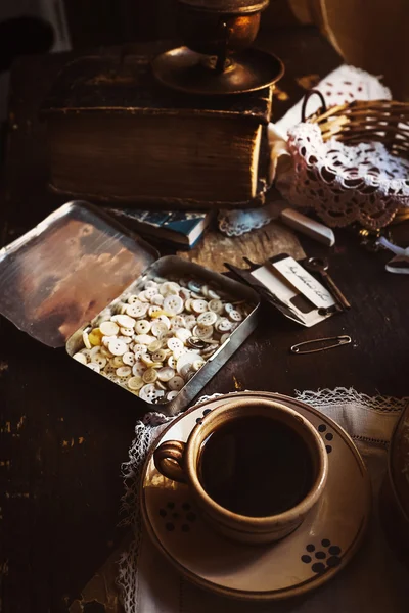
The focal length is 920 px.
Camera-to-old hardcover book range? 82.4 cm, roughly.
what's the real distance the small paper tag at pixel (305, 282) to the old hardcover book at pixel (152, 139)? Best guess: 18.8 cm.
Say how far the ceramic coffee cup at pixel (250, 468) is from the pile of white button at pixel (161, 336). Straight line: 16.7 cm.
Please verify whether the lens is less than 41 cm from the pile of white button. No.
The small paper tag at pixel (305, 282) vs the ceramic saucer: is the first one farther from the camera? Yes.
